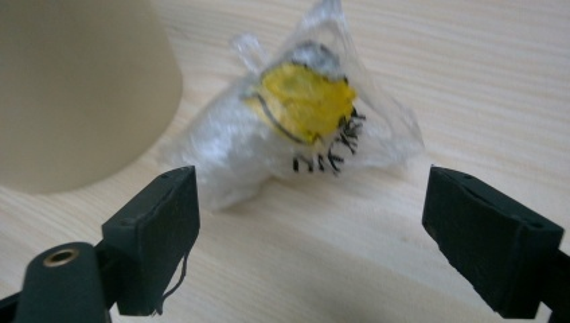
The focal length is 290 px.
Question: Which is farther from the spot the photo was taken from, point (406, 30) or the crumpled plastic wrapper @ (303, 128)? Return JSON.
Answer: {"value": "point (406, 30)"}

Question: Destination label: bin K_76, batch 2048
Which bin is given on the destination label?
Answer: The label gives bin K_76.

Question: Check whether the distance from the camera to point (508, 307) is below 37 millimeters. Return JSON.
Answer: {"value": false}

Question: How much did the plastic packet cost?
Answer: The photo can't show what the packet cost.

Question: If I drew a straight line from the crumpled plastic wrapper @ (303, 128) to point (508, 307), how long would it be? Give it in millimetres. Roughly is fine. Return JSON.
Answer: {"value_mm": 87}

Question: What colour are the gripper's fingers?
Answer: Black

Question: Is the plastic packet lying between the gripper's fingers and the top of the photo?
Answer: Yes, it is

